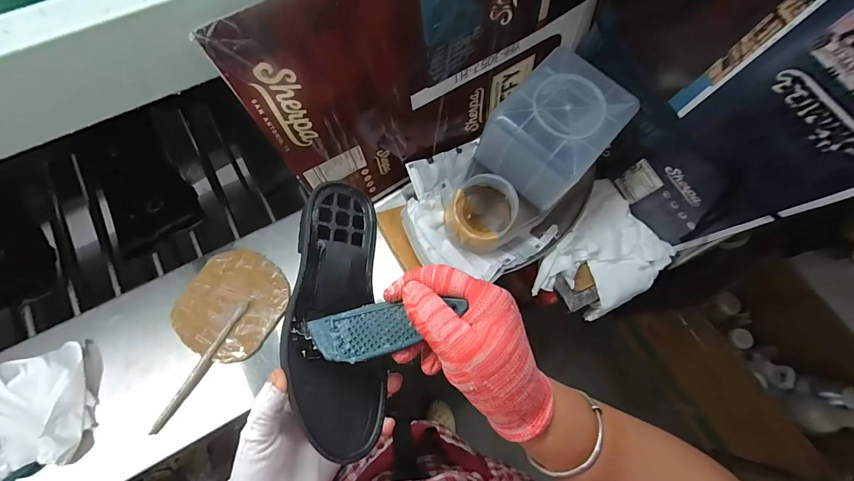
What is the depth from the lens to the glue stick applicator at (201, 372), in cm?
50.5
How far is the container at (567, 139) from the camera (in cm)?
48.7
